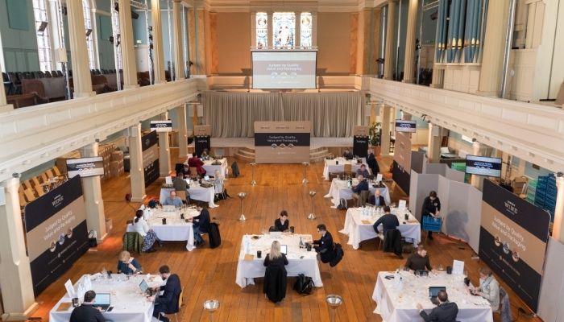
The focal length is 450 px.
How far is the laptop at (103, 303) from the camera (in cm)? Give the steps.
Edges: (102, 292), (102, 311)
True size ~ 31.7 cm
Size in pixels = 311 - 292 = 19 px
Depth = focal length * true size / size in pixels = 450 * 31.7 / 19 = 750.8 cm
